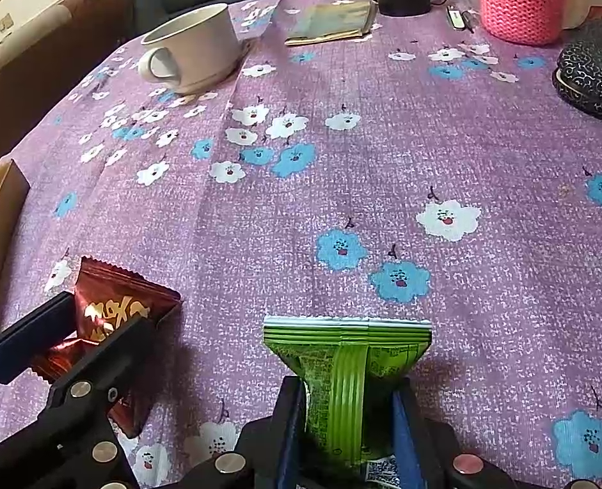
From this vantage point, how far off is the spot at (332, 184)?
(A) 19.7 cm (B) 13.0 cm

(A) 19.7 cm

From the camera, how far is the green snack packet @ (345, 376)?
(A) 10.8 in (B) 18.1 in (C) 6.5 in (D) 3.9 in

(D) 3.9 in

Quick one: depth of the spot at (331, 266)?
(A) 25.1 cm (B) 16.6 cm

(B) 16.6 cm

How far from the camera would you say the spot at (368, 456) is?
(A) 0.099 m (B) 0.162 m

(A) 0.099 m

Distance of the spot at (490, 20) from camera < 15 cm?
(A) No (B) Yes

(A) No

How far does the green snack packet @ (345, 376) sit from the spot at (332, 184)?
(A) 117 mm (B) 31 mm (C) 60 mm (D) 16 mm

(A) 117 mm

